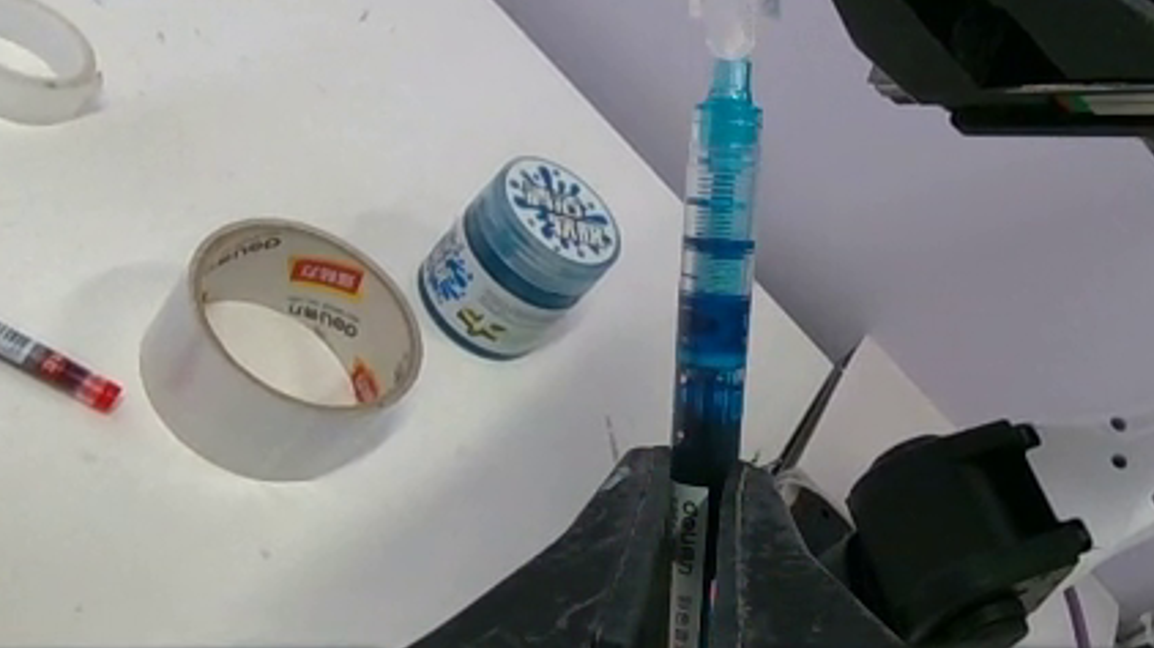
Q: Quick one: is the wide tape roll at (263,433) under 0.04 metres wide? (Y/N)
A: N
